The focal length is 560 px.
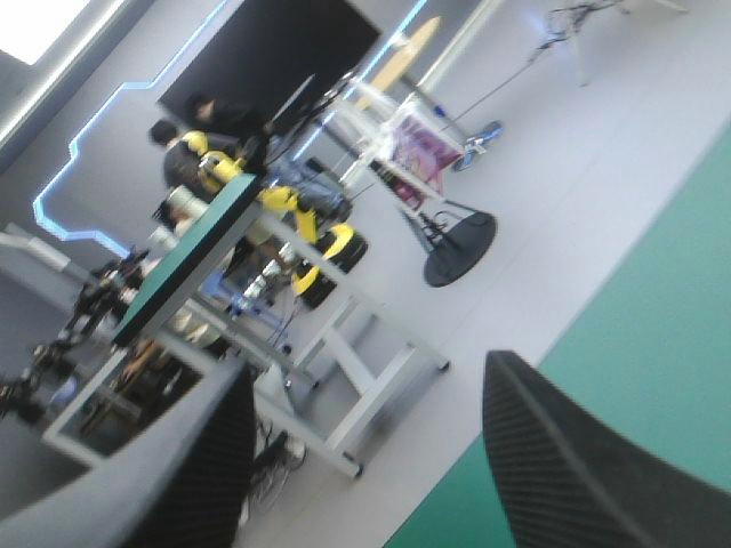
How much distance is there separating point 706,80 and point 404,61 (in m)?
1.39

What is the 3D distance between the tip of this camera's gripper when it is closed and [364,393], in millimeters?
2077

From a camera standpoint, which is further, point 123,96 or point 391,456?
point 123,96

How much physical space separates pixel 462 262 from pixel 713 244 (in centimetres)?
203.3

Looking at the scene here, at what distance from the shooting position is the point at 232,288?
148.30 inches

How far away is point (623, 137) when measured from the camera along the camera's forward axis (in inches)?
88.61

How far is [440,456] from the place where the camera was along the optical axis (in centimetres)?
181.3

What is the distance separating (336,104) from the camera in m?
2.66

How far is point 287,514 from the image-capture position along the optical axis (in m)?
2.25

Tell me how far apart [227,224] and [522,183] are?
1.47m

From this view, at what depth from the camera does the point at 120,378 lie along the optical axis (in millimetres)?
3229

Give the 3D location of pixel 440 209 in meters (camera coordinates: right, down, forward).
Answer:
(0.419, -0.192, 2.971)

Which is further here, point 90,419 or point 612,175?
point 90,419

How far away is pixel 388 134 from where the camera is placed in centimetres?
251.1

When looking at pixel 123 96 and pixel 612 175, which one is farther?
pixel 123 96

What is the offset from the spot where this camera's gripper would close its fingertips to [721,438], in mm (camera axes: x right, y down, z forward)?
(258, 108, 290)

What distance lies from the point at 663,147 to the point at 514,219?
0.65 metres

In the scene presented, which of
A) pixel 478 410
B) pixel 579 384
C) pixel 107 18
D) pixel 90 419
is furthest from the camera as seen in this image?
pixel 107 18

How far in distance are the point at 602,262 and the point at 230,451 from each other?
76.38 inches

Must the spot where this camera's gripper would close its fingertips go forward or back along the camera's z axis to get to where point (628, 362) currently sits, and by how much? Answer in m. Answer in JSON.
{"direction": "forward", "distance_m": 0.398}

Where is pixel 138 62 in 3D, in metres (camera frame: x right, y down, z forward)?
(-1.787, -1.482, 4.588)

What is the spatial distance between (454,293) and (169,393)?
53.97 inches

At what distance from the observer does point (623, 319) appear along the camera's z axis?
55.7 centimetres

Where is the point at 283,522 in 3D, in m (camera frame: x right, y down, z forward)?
(-0.301, 1.084, 2.228)

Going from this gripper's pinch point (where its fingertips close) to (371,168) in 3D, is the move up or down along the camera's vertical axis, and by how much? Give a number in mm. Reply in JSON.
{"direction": "up", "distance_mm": 369}

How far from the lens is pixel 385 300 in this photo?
2947mm

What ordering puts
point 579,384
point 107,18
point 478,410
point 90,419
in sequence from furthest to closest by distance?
point 107,18
point 90,419
point 478,410
point 579,384
